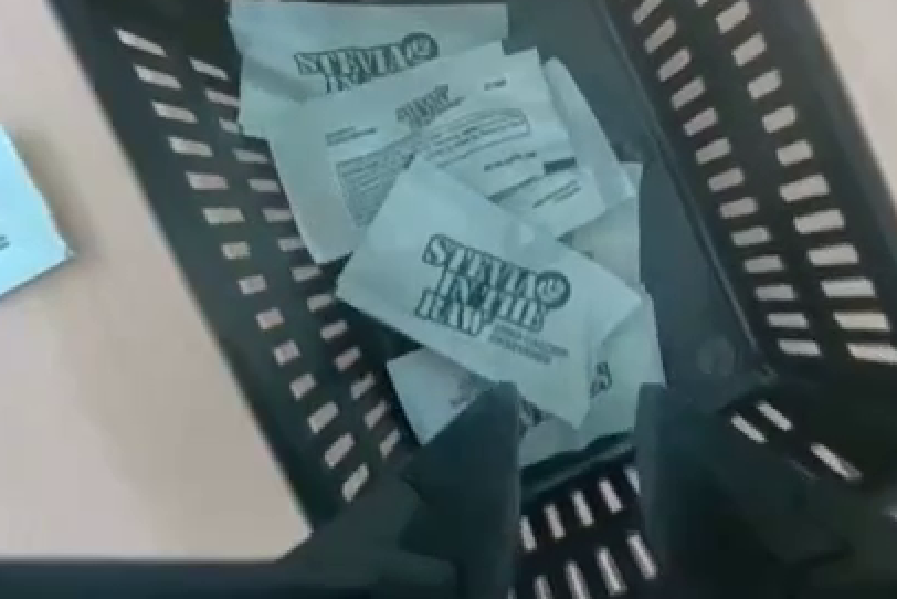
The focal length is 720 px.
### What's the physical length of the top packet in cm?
About 6.1 cm.

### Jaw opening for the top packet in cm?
roughly 3.5 cm

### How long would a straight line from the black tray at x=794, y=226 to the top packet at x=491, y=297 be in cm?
It's about 6.4 cm.

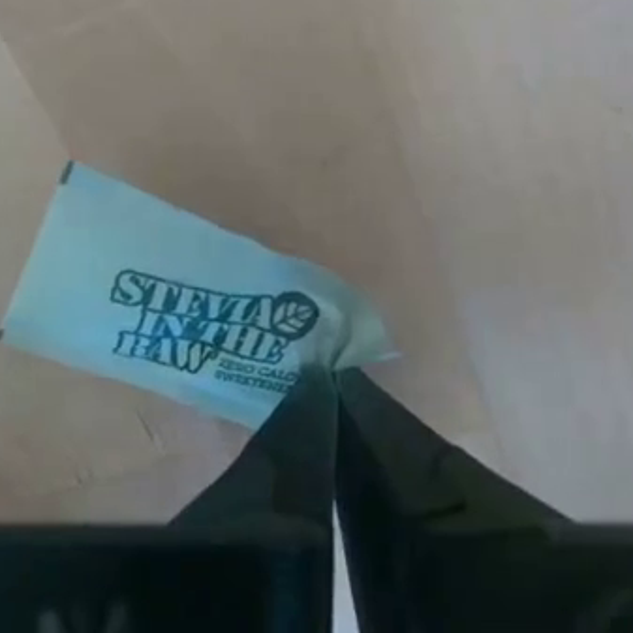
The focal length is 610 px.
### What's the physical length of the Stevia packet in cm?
About 5.2 cm.

